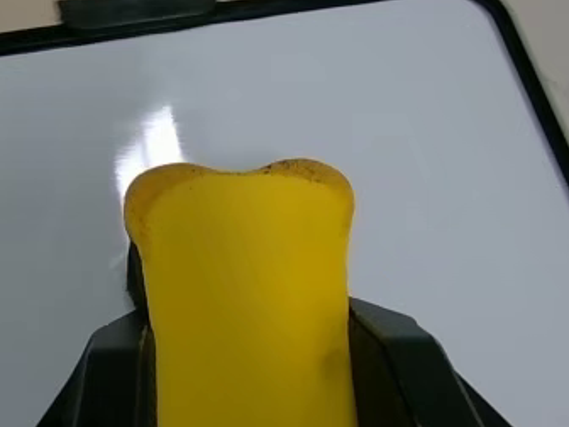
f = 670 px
Please compute the straight-line distance between the spot at [325, 410] and the eraser located at [251, 422]. (in centimetres)
around 1.0cm
Estimate how far the spot at [154, 44] lies from the spot at [507, 187] in the physical scene. (in centimetres)
around 7.2cm
Which is nearer to the camera, would you say: the eraser located at [251, 422] or the spot at [507, 187]?
the eraser located at [251, 422]
Which is more close to camera, the spot at [390, 21] or the spot at [325, 410]?
the spot at [325, 410]
Guess how far the spot at [219, 149] is from the lens. (in centimetres)
around 12.6cm
What's the camera's distance to the spot at [154, 44]? (in centimetres)
around 13.1cm
